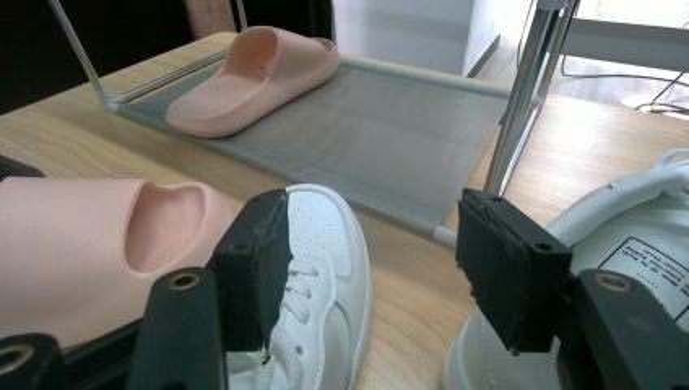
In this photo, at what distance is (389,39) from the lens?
70.37 inches

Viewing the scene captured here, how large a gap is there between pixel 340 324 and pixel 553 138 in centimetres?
32.0

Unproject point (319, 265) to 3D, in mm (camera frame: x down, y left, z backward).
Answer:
(35, 12, -172)

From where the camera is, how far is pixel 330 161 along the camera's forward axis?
1.142 ft

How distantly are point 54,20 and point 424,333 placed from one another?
136.9cm

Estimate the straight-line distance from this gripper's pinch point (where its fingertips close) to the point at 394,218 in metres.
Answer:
0.175

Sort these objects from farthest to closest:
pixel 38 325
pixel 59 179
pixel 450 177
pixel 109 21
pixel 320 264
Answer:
pixel 109 21 > pixel 450 177 > pixel 59 179 > pixel 38 325 > pixel 320 264

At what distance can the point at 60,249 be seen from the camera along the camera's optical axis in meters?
0.202

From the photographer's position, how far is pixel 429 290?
0.781 feet

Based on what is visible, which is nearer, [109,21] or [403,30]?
[109,21]

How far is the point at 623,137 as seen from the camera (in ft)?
1.181

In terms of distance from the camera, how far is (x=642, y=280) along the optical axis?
0.547 ft

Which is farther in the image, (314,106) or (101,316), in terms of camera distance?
(314,106)

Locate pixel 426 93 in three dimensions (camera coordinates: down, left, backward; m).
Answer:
(-0.126, -0.104, -0.442)

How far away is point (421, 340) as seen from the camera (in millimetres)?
213

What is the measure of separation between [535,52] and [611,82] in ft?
6.960

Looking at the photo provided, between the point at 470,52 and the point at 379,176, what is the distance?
1641 millimetres

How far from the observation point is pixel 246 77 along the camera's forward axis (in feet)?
1.432

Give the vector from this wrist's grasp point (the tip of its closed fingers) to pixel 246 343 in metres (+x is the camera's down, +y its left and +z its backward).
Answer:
(0.026, 0.030, 0.036)

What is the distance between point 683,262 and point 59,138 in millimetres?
560

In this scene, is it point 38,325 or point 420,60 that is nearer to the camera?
point 38,325

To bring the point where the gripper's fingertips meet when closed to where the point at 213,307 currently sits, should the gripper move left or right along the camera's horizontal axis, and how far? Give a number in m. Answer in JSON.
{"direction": "left", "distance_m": 0.031}

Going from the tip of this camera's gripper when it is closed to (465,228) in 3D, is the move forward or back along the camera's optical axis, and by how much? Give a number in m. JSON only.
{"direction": "back", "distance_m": 0.019}

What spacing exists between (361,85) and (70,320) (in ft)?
1.275

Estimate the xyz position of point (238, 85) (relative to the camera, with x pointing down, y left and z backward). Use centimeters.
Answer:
(-13.0, 12.5, -42.0)

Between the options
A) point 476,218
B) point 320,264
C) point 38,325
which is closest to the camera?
point 476,218

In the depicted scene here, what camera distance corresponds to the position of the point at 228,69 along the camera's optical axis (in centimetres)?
44.0
